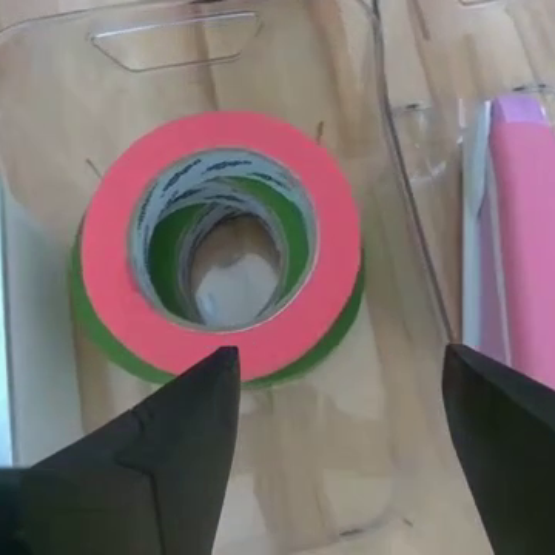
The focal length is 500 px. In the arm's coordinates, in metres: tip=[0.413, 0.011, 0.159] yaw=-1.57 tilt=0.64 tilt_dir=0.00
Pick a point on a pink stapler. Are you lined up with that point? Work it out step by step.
Pink stapler: at (528, 247)
Going straight down, the gripper lands at: (317, 401)
Error right in the image ≈ 0.095 m
Error up in the image ≈ 0.066 m
Image right, in the arm's axes = (cos(yaw), sin(yaw)) = (cos(-1.57), sin(-1.57)) = (0.001, -1.000)
Image up, in the arm's axes = (-sin(yaw), cos(yaw)) = (1.000, 0.001)
Move = error right × image right + error up × image up = 0.095 × (0.001, -1.000) + 0.066 × (1.000, 0.001) = (0.066, -0.095) m
Target = tip + move = (0.413, 0.011) + (0.066, -0.095) = (0.479, -0.084) m
Length of the move = √(0.066² + (-0.095)²) = 0.116 m
Lined up (within 0.02 m)? 0.116 ≥ 0.02, so no
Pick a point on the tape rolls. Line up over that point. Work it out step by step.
Tape rolls: at (219, 242)
Going straight down, the gripper lands at: (317, 401)
Error right in the image ≈ -0.057 m
Error up in the image ≈ 0.089 m
Image right, in the arm's axes = (cos(yaw), sin(yaw)) = (cos(-1.57), sin(-1.57)) = (0.001, -1.000)
Image up, in the arm's axes = (-sin(yaw), cos(yaw)) = (1.000, 0.001)
Move = error right × image right + error up × image up = -0.057 × (0.001, -1.000) + 0.089 × (1.000, 0.001) = (0.089, 0.057) m
Target = tip + move = (0.413, 0.011) + (0.089, 0.057) = (0.502, 0.068) m
Length of the move = √(0.089² + 0.057²) = 0.106 m
Lined up before the move (within 0.02 m)? 0.106 ≥ 0.02, so no
